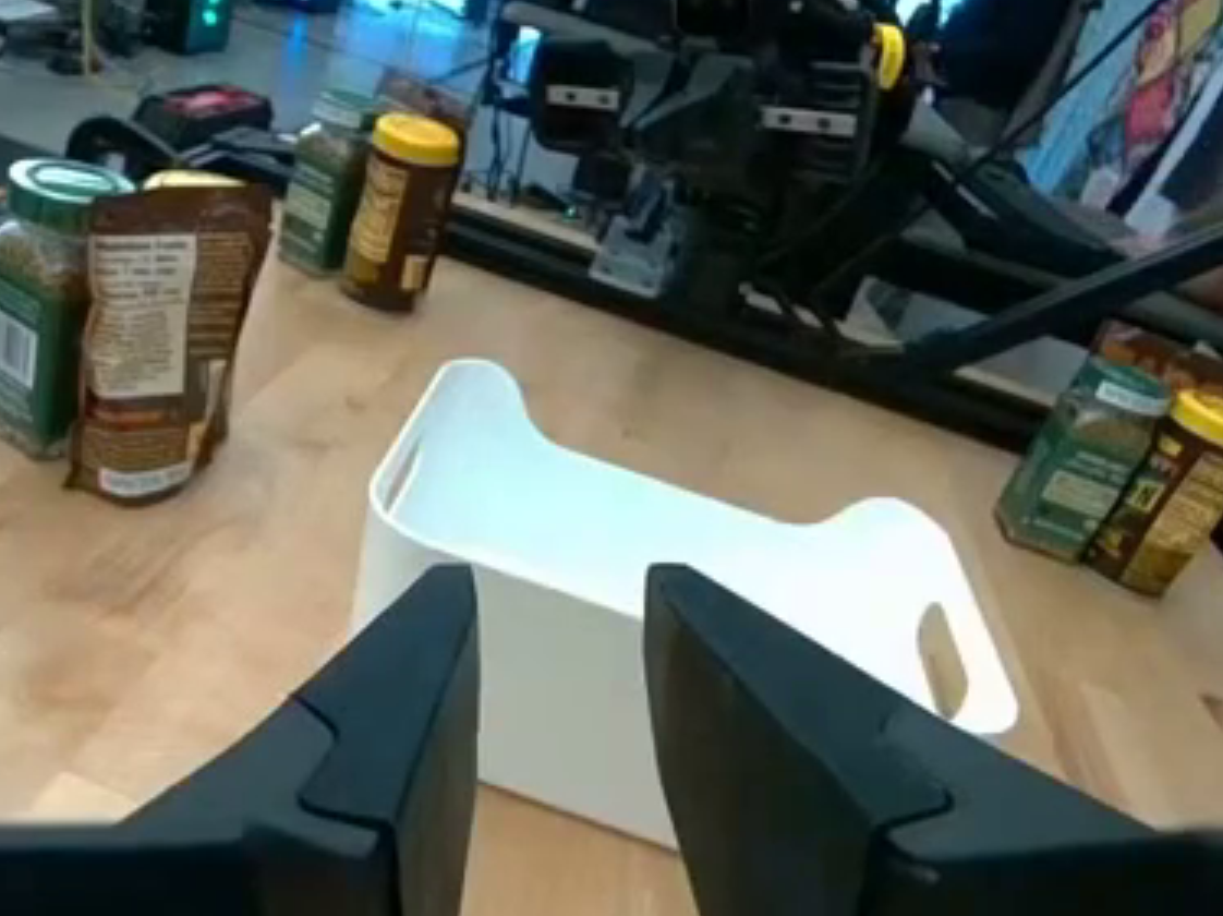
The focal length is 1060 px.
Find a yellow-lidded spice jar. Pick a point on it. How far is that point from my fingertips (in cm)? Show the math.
Where the fingertips would meet: at (558, 627), depth: about 11.0 cm
Yellow-lidded spice jar: at (1211, 446), depth: about 53.8 cm
Ahead = object depth - fingertip depth = 53.8 - 11.0 = 42.8 cm
Right of the fingertips: about 37.5 cm
Down from the fingertips: about -1.7 cm
Total distance = sqrt(ahead^2 + right^2 + down^2) = sqrt(42.8^2 + 37.5^2 + (-1.7)^2) = 56.9 cm
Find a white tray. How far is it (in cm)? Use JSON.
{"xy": [492, 498], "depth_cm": 40.5}
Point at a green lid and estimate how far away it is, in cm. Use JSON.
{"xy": [53, 184], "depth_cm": 37.2}
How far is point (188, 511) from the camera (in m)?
0.410
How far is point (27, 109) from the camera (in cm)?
346.3
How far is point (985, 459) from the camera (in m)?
0.696
